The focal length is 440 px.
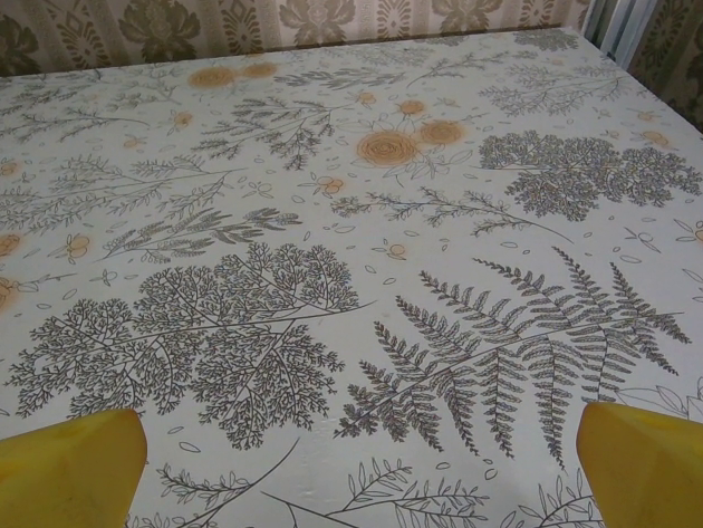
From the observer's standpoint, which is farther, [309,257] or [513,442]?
[309,257]

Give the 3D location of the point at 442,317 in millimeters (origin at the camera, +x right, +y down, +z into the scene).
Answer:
(42, 25, 201)

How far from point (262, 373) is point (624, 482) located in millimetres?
138

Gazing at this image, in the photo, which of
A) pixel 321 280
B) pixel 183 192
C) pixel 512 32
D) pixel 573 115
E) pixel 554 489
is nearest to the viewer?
pixel 554 489

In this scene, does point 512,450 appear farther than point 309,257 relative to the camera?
No

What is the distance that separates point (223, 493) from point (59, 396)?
0.085 metres

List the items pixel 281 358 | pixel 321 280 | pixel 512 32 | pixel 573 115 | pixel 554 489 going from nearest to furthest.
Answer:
pixel 554 489, pixel 281 358, pixel 321 280, pixel 573 115, pixel 512 32

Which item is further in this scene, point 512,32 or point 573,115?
point 512,32

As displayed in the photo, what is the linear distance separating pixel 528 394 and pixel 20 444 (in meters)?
0.164

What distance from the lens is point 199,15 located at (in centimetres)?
38.5

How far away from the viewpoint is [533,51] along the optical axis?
1.255 ft

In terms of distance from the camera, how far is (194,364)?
189mm

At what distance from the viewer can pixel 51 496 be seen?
0.223 feet

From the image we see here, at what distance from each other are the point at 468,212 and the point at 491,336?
0.082 metres

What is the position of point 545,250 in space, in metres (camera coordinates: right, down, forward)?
(0.101, -0.007, 0.225)

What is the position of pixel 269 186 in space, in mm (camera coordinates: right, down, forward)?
(-50, -47, 269)

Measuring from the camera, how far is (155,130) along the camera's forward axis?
317mm

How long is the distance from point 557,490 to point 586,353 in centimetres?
6.1

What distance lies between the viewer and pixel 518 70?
360mm

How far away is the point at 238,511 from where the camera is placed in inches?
5.92

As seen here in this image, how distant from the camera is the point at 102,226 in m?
0.250

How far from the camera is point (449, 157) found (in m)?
0.282

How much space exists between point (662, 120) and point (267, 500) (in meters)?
0.347
